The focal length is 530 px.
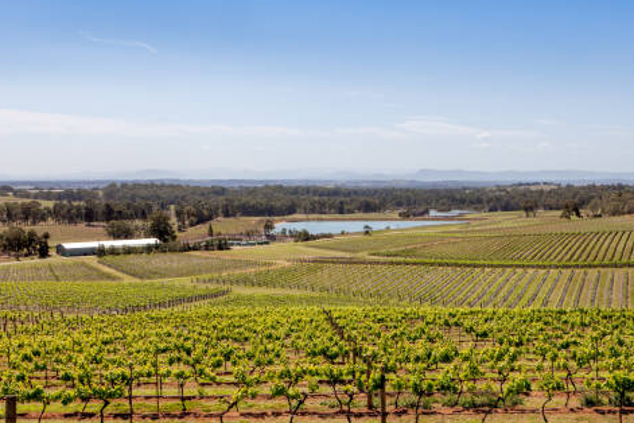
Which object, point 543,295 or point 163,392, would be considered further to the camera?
point 543,295

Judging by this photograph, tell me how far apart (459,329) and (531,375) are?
1837cm

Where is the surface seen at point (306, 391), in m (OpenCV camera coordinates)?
(-0.60, 9.62, 27.97)

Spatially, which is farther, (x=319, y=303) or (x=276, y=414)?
(x=319, y=303)

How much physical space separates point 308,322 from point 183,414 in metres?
24.3

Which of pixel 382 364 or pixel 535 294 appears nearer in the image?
pixel 382 364

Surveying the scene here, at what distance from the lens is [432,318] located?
5054 cm

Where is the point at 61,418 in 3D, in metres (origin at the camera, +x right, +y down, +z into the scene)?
(-11.57, 9.37, 23.10)

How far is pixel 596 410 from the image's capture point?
23769mm

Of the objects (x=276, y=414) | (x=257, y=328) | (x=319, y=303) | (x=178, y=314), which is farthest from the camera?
(x=319, y=303)

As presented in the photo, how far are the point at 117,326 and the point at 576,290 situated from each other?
2563 inches

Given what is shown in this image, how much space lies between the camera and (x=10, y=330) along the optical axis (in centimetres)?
5083

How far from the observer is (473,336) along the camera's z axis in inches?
1780

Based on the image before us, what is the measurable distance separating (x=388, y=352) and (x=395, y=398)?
17.7ft

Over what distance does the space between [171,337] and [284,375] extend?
52.6 feet

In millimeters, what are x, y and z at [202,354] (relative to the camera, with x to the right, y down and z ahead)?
(-7174, 9004, 32460)

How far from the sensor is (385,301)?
77780mm

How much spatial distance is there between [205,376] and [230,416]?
3423 mm

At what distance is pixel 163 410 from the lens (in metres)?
24.4

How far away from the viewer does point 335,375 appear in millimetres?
24655

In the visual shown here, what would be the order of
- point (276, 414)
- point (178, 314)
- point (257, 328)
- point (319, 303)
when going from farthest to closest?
point (319, 303) > point (178, 314) > point (257, 328) > point (276, 414)

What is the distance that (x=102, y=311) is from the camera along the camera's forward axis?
6785cm

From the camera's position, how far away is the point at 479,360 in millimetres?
30510
